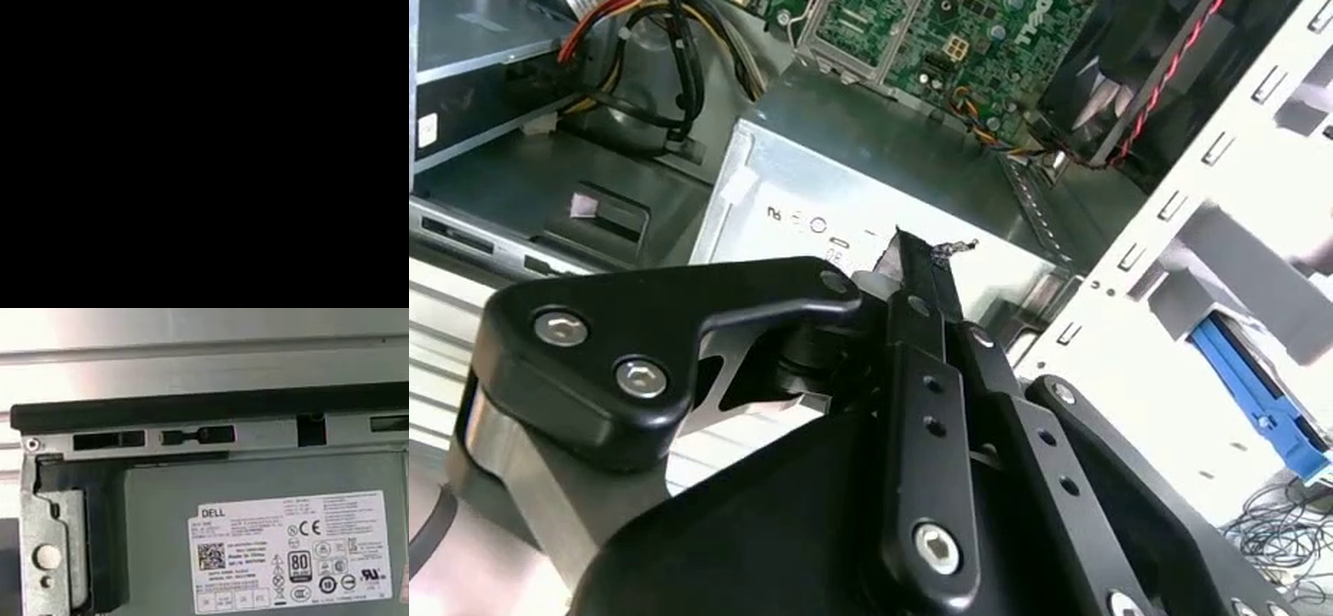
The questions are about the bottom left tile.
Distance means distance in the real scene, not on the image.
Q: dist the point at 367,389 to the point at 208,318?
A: ~20.1 cm
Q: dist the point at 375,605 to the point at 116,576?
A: ~10.0 cm
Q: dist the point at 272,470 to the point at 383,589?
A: ~6.3 cm
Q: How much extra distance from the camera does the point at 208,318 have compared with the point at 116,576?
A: by 16.9 cm
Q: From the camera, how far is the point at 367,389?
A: The depth is 21.0 cm.
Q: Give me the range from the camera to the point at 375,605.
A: 21.5 cm, roughly.
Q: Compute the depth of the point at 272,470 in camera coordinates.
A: Around 22.1 cm.
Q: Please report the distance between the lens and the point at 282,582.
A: Estimated at 21.8 cm.
